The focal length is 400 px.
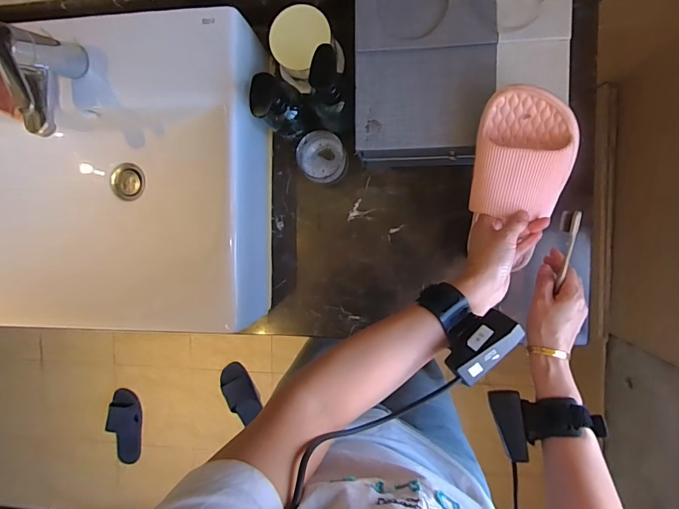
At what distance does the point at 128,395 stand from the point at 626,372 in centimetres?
151.6

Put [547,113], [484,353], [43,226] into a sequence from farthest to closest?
[43,226] > [547,113] > [484,353]

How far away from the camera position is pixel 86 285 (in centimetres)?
86.7

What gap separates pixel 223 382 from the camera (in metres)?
1.363

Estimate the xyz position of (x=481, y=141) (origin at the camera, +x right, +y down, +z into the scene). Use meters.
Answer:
(0.165, -0.131, 0.464)

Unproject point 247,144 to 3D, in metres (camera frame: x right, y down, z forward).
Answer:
(-0.127, -0.153, 0.562)

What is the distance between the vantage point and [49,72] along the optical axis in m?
0.503

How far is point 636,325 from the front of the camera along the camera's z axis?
852 mm

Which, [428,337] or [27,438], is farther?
[27,438]

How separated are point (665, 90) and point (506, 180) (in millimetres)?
618

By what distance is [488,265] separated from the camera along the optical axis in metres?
0.401

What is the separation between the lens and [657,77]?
0.803m

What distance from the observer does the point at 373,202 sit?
25.26 inches

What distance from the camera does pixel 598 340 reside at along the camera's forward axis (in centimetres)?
97.2

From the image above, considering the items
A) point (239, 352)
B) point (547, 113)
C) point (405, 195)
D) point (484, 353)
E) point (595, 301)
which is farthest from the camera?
point (239, 352)

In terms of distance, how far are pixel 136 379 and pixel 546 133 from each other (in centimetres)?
146.1

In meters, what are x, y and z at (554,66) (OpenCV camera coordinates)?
(0.253, -0.221, 0.471)

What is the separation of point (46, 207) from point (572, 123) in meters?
0.836

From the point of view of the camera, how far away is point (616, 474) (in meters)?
0.925

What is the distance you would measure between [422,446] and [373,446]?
0.268 feet

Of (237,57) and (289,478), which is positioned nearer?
(289,478)

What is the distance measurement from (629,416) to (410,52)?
92.0 cm

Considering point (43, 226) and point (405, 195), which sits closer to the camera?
point (405, 195)
